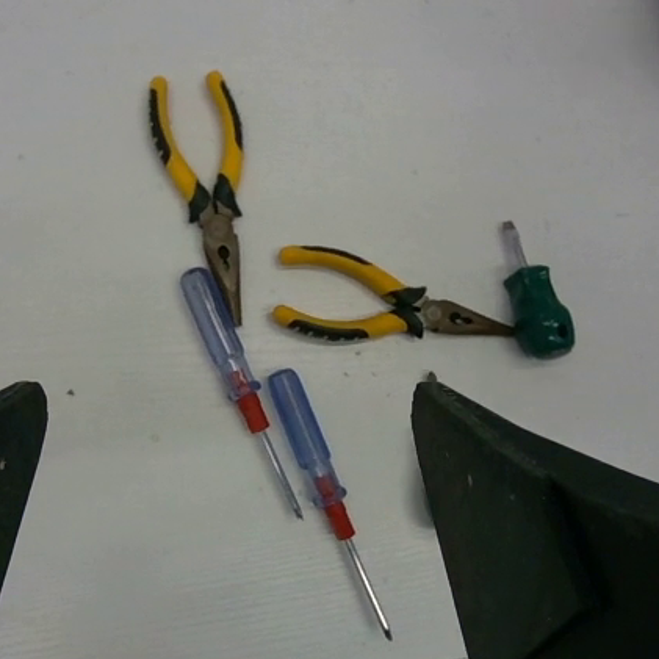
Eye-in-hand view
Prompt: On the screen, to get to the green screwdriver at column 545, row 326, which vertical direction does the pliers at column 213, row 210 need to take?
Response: down

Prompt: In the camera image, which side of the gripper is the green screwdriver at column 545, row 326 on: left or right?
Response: right

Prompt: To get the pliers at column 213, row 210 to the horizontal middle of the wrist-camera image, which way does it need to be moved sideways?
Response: right

